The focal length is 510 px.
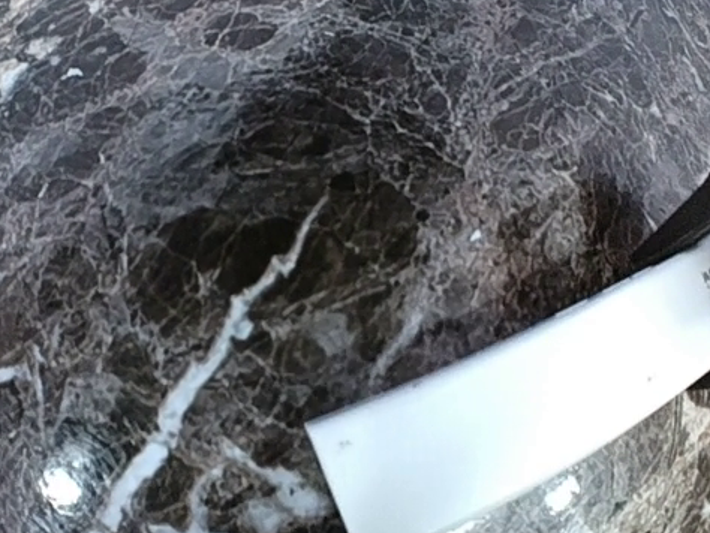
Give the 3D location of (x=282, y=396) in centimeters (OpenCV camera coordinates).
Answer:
(-1.6, 2.8, 10.9)

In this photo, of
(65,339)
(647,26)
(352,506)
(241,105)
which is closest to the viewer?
(352,506)

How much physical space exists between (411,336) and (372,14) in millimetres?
92

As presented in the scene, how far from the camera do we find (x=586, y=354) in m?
0.096

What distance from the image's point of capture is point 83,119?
0.382 ft

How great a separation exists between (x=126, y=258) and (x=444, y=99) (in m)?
0.092

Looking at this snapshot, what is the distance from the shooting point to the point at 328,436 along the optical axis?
0.086m

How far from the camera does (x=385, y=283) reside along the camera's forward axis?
12.0 centimetres

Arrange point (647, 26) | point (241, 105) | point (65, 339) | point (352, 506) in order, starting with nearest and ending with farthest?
point (352, 506)
point (65, 339)
point (241, 105)
point (647, 26)

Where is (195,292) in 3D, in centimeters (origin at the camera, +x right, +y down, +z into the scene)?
(-3.6, 0.6, 11.1)

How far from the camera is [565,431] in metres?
0.092

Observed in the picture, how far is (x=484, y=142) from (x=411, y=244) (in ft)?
0.122

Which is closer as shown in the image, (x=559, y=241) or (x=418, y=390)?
(x=418, y=390)

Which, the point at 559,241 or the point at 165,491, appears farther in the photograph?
the point at 559,241

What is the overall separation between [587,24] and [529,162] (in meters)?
0.069

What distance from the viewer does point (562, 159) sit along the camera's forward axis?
0.137 m

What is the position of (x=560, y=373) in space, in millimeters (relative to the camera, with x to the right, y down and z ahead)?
(41, 21, 95)

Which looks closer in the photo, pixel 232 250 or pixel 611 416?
pixel 611 416

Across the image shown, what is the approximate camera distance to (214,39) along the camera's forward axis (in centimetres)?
12.8

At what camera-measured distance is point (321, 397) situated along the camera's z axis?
0.111 metres

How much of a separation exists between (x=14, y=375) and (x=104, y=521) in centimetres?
4.0

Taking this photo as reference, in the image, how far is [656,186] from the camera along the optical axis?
5.61 inches

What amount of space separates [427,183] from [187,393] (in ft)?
0.250
